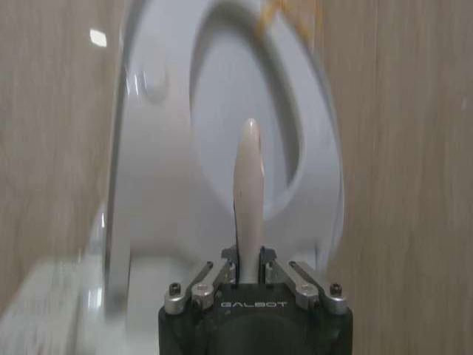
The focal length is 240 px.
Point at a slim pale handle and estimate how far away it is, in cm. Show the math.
Location: (248, 200)
Edges: (233, 201), (263, 201)
Size in the image = 263 - 233 = 30 px
True size ≈ 2.0 cm
Distance = focal length * true size / size in the image = 240 * 2.0 / 30 = 16.0 cm
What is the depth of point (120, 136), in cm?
27.2
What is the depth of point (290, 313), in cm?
11.4
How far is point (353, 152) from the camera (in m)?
0.781
